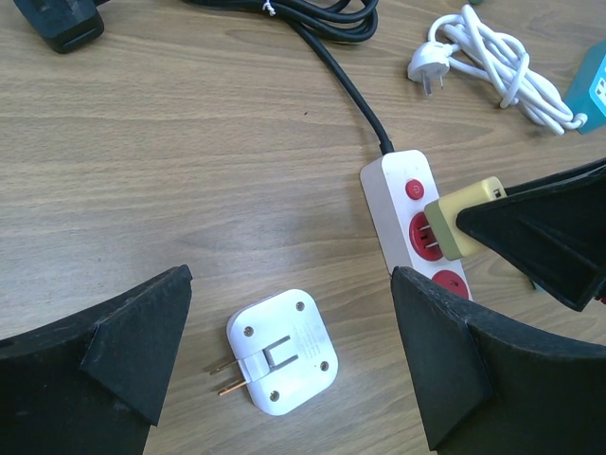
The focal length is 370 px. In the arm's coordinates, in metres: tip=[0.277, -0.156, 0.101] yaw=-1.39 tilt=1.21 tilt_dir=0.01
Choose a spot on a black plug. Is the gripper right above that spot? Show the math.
Black plug: at (68, 24)
Where the gripper would land: (236, 297)
Offset right in the image: about -0.109 m
Offset up in the image: about 0.145 m
Image right, in the arm's axes = (cos(yaw), sin(yaw)) = (cos(-1.39), sin(-1.39)) = (0.180, -0.984)
Image up, in the arm's axes = (-sin(yaw), cos(yaw)) = (0.984, 0.180)
Move = offset right * image right + offset up * image up = -0.109 * (0.180, -0.984) + 0.145 * (0.984, 0.180) = (0.123, 0.133) m
Goal = tip + move = (0.277, -0.156) + (0.123, 0.133) = (0.400, -0.023) m
Distance to move = sqrt(0.123^2 + 0.133^2) = 0.181 m
Lined up (within 0.02 m)? 0.181 >= 0.02, so no
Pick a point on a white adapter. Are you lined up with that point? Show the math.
White adapter: at (278, 338)
Where the gripper would land: (236, 297)
Offset right in the image: about 0.023 m
Offset up in the image: about -0.025 m
Image right, in the arm's axes = (cos(yaw), sin(yaw)) = (cos(-1.39), sin(-1.39)) = (0.180, -0.984)
Image up, in the arm's axes = (-sin(yaw), cos(yaw)) = (0.984, 0.180)
Move = offset right * image right + offset up * image up = 0.023 * (0.180, -0.984) + (-0.025) * (0.984, 0.180) = (-0.020, -0.027) m
Goal = tip + move = (0.277, -0.156) + (-0.020, -0.027) = (0.257, -0.183) m
Distance to move = sqrt((-0.020)^2 + (-0.027)^2) = 0.034 m
Lined up (within 0.02 m)? 0.034 >= 0.02, so no
